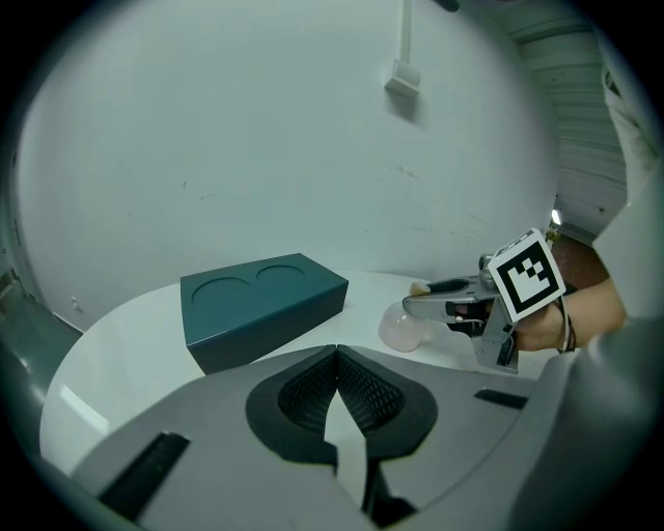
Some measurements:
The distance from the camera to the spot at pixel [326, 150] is 33.0 cm.
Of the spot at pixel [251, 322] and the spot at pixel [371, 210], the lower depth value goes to the spot at pixel [251, 322].
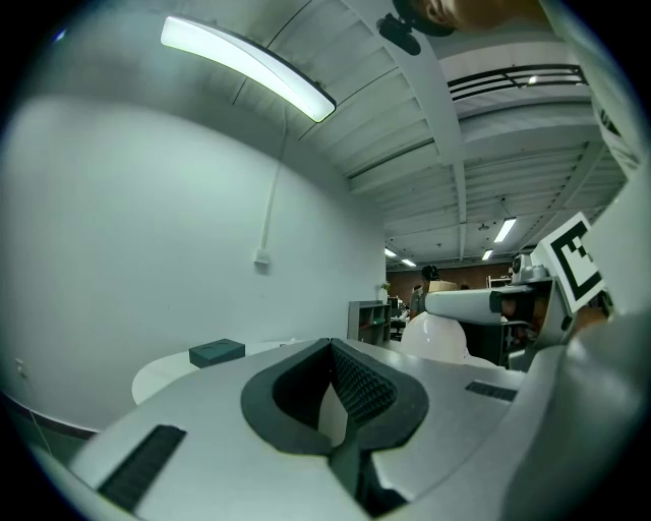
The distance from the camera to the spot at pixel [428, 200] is 219.6 cm.
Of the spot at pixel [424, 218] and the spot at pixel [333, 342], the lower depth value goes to the spot at pixel [333, 342].
